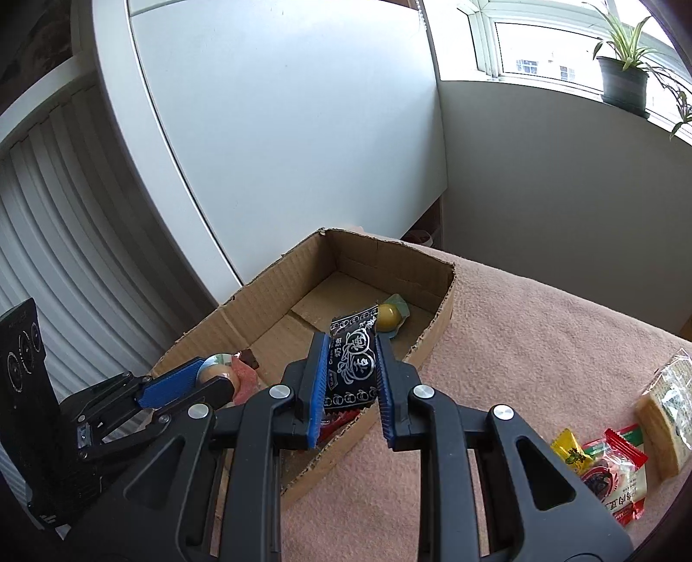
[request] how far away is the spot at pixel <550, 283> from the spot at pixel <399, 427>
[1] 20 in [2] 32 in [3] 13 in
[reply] 2
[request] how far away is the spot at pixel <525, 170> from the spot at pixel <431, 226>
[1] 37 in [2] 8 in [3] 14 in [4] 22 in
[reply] 3
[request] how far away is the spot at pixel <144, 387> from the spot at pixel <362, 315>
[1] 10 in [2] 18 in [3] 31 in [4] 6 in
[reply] 4
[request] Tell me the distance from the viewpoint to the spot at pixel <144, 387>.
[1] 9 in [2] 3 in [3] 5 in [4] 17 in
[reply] 3
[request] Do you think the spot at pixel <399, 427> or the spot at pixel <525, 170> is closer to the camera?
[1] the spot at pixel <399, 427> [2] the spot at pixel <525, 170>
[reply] 1
